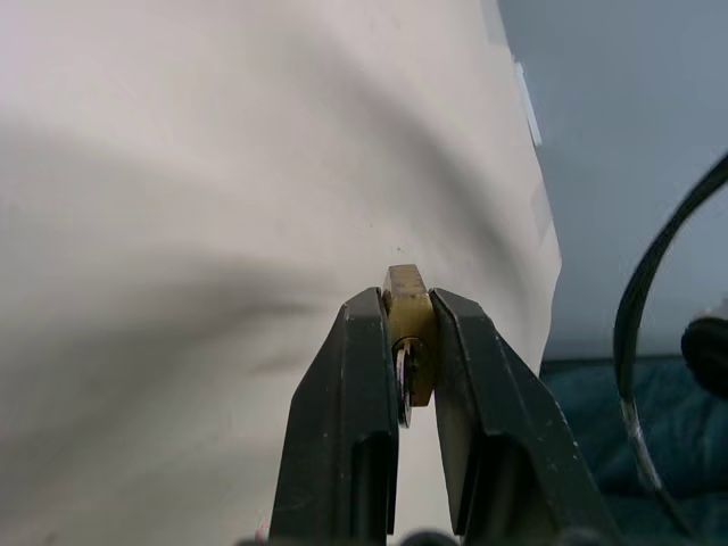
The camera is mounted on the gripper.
the spot at column 531, row 200 to the brass padlock at pixel column 408, row 342 dist (centimeters)	47.1
camera depth of the spot at column 131, row 451 (centimeters)	9.4
depth reading for the brass padlock at pixel column 408, row 342 (centimeters)	9.0
